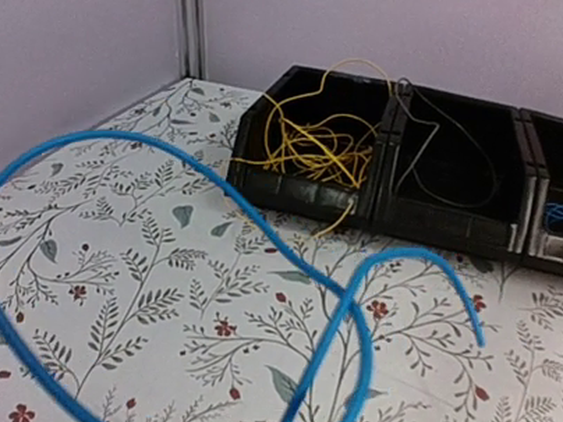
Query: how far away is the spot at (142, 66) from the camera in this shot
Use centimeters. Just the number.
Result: 62.8
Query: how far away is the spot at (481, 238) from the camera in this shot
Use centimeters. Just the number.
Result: 33.7
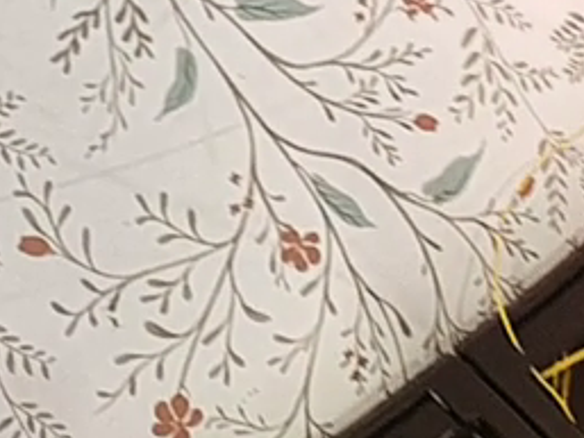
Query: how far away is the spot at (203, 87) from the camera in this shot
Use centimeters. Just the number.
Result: 27.3
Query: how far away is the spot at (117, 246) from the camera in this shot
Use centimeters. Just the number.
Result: 26.5
